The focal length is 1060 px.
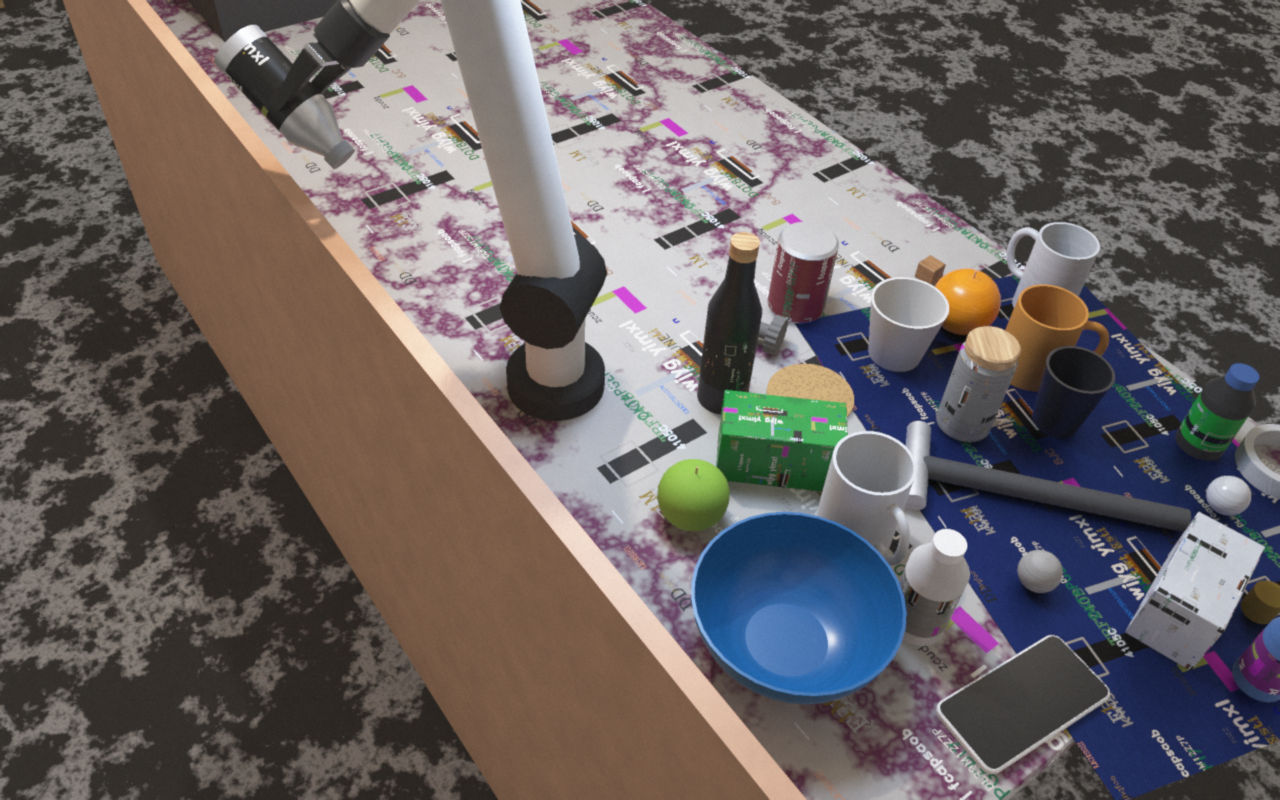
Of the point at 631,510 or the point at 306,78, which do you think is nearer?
the point at 306,78

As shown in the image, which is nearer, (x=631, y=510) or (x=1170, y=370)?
(x=631, y=510)

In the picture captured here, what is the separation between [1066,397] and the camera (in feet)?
3.875

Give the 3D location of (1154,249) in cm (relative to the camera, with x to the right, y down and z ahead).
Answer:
(121.9, -35.7, 252.2)

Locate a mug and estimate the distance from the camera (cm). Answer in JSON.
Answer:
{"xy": [1053, 263], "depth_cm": 130.7}

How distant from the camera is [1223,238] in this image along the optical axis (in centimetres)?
256.5

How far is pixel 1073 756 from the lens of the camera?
162.8cm

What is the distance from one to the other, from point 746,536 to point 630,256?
518mm

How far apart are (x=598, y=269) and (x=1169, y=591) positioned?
648 millimetres

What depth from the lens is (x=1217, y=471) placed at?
1.212m

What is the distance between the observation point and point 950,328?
1327mm

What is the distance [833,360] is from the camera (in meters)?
1.309

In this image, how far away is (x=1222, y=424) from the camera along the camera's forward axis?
46.49 inches

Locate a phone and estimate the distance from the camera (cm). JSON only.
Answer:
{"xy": [1022, 703], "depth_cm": 99.0}

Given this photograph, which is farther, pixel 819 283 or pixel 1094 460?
pixel 819 283

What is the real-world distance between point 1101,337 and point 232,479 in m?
1.459

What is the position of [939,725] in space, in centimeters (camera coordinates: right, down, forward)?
(27.6, 30.0, 98.2)

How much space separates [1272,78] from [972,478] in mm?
2668

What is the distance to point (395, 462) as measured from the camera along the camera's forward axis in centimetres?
120.7
